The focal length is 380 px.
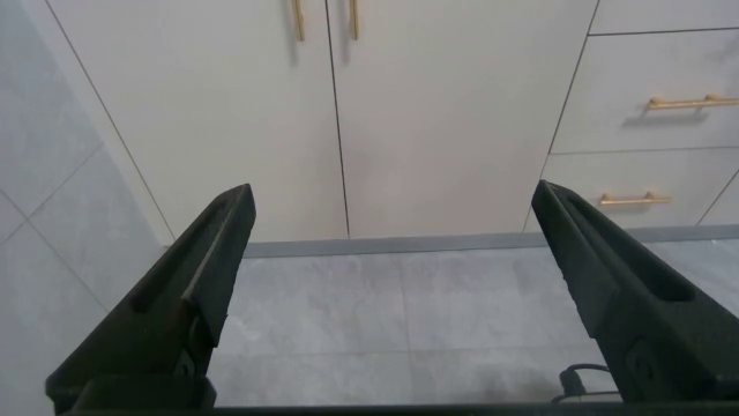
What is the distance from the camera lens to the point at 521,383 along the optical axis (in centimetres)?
78.5

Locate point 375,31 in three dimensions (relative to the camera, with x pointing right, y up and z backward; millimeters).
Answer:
(13, 284, -583)

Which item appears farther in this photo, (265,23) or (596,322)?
(265,23)

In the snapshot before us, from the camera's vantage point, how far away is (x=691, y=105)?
0.70 m

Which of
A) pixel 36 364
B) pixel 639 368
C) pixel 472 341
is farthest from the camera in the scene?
pixel 472 341

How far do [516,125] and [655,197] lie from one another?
1.446 feet

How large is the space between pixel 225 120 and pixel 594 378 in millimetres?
915

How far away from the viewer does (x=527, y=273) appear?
0.96 m

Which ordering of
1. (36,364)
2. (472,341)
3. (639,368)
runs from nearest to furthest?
1. (639,368)
2. (36,364)
3. (472,341)

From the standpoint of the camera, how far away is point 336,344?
846 millimetres

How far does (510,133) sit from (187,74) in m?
0.59

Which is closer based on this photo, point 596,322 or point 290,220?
point 596,322

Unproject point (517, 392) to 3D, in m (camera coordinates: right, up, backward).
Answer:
(0.314, -0.373, -0.773)

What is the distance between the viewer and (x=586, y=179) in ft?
2.69

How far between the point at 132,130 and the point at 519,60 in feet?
2.28

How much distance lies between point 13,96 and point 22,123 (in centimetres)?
3.6

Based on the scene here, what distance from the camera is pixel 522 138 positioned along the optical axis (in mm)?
730

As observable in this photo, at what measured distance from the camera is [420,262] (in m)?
0.99

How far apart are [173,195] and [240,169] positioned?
167mm

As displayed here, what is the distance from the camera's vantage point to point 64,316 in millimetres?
584

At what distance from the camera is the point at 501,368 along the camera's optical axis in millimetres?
806

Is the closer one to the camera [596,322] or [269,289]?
[596,322]

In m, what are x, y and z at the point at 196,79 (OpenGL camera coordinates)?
(-0.284, 0.224, -0.619)
